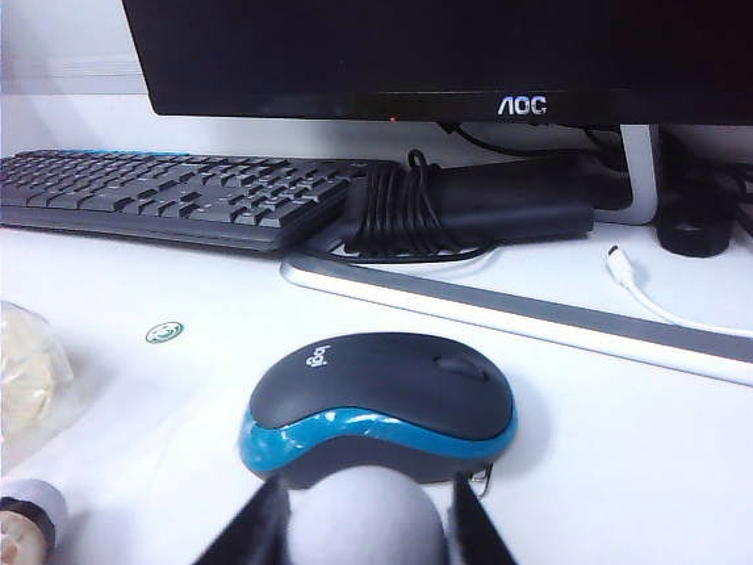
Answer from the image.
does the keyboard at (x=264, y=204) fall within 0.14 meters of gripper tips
No.

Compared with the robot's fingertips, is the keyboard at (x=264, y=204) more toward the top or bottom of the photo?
Top.

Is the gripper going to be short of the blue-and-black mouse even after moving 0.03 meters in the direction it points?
Yes.

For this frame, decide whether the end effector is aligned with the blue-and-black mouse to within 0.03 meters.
No.

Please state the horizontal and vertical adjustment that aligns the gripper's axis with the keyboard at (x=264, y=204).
Left 0.101 meters; down 0.094 meters.

